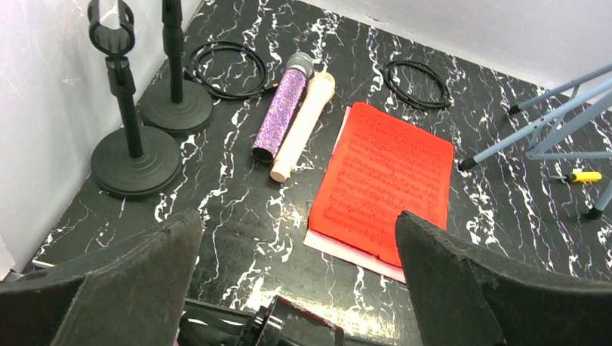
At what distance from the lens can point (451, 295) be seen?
0.09 m

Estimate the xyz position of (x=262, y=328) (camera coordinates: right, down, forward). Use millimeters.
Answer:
(-34, 124, 258)

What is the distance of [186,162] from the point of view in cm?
46.5

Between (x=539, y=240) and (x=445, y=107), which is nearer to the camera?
(x=539, y=240)

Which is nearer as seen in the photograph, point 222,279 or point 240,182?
point 222,279

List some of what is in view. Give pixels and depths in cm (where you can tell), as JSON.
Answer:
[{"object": "red sheet-music page", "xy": [385, 183], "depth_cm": 53.8}, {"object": "cream microphone", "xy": [302, 127], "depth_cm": 52.0}, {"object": "coiled black cable", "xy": [226, 70]}, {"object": "pink page", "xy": [351, 256], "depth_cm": 45.0}, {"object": "purple glitter microphone", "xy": [283, 115], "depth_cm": 51.6}]

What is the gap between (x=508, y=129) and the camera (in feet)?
2.36

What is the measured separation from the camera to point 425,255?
11.4cm

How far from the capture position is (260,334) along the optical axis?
0.825 feet

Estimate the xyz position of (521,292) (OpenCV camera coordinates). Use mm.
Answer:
(43, 24, 65)

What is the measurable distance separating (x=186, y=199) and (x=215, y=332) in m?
0.17

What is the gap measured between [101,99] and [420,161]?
0.51m

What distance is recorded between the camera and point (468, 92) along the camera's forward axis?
2.477ft

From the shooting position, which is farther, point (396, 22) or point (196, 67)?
point (396, 22)

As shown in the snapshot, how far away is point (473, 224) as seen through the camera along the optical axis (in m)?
0.54

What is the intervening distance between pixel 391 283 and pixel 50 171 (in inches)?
17.16

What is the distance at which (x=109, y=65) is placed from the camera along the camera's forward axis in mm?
311

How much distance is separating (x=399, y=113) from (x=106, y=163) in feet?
1.68
